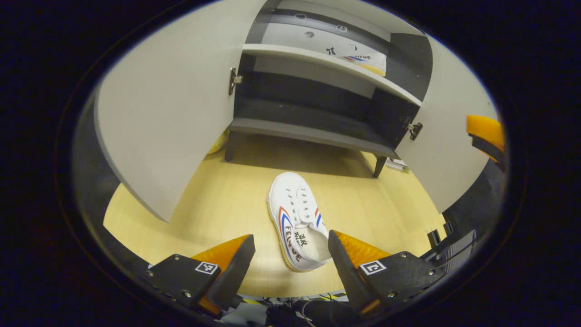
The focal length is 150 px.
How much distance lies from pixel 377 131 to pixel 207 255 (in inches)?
23.68

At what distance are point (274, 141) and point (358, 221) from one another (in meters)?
0.40

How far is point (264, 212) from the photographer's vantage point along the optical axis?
0.28m

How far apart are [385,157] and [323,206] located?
286mm

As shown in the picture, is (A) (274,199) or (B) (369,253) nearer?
(B) (369,253)

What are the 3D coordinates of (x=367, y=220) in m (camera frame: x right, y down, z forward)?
(0.196, 0.155, 0.308)

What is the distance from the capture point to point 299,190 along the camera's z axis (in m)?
0.29

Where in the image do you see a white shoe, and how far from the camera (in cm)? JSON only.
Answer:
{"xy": [297, 222], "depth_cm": 24.3}

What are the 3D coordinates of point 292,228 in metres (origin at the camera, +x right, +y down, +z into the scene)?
(0.004, 0.118, 0.221)

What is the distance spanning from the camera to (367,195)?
37.8 centimetres

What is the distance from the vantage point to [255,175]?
14.21 inches

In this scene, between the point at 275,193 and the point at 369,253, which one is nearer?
the point at 369,253

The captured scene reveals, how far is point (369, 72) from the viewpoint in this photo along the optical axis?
22.3 centimetres

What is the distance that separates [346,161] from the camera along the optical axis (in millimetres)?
497

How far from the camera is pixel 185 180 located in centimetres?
14.2

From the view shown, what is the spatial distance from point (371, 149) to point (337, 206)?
7.41 inches

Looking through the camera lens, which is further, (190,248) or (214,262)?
(190,248)

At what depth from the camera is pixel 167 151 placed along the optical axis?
0.324 ft
